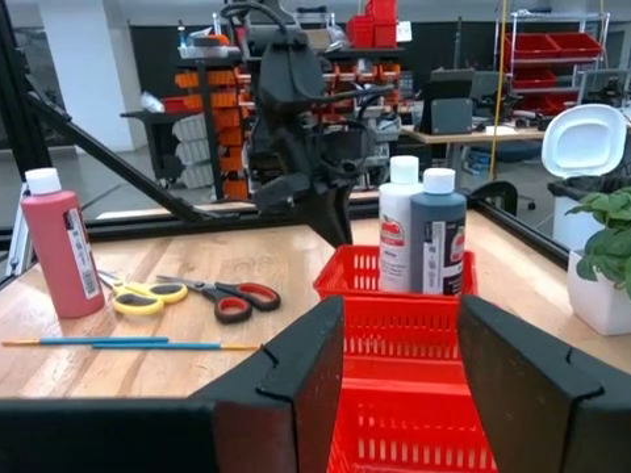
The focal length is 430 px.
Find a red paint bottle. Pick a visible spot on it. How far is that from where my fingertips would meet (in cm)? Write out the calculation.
Where the fingertips would meet: at (400, 311), depth ≈ 10.9 cm
Red paint bottle: at (50, 208), depth ≈ 43.2 cm
Ahead = object depth − fingertip depth = 43.2 − 10.9 = 32.3 cm
Right of the fingertips ≈ -32.8 cm
Down from the fingertips ≈ -5.0 cm
Straight-line distance = √(ahead² + right² + down²) = √(32.3² + (-32.8)² + (-5.0)²) = 46.3 cm
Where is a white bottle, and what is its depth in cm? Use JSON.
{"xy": [404, 185], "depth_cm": 40.2}
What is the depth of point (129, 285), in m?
0.517
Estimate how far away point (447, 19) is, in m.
4.309
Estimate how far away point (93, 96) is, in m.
3.973
